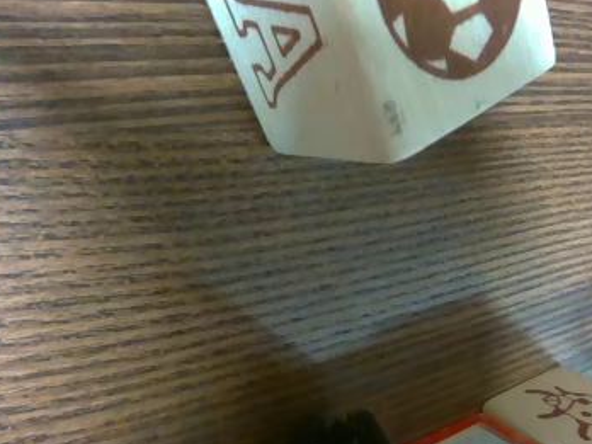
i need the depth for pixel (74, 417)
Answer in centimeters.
8 cm.
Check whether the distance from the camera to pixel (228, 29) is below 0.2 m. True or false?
True.
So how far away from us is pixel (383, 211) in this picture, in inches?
4 in.
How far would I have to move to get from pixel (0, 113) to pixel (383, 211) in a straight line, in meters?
0.06 m.
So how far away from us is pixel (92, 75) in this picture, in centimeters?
7 cm.
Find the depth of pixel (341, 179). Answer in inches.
4 in.
